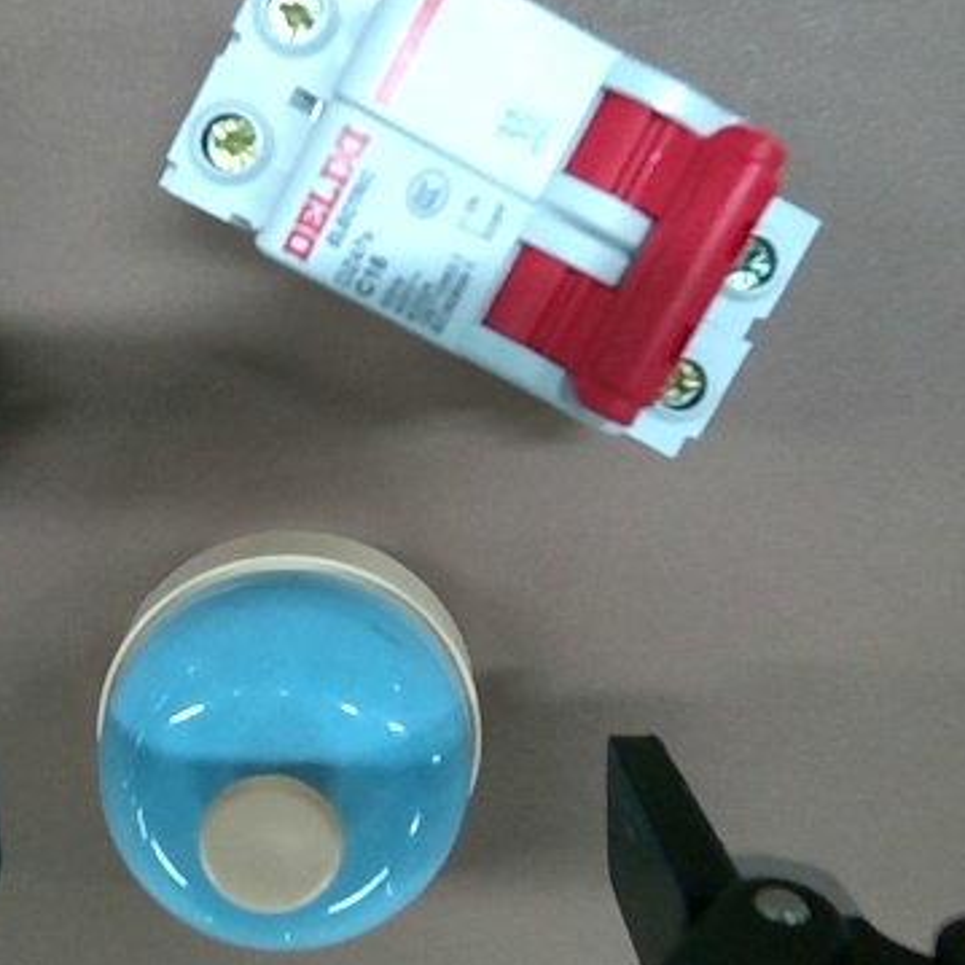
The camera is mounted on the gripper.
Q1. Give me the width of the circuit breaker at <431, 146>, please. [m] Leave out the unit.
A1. 0.035

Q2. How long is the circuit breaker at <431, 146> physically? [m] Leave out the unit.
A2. 0.074

